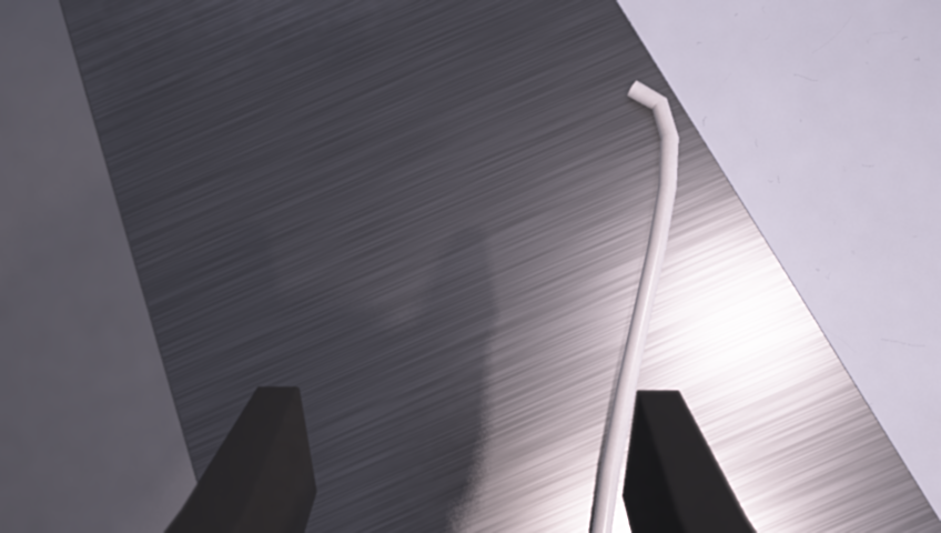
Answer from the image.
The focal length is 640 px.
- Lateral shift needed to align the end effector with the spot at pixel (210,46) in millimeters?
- 114 mm left
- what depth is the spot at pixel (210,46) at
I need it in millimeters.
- about 269 mm
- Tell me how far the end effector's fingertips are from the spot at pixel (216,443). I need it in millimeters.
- about 158 mm
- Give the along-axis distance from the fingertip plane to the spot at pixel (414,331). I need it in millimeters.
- about 115 mm
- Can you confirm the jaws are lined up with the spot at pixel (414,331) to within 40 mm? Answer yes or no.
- no
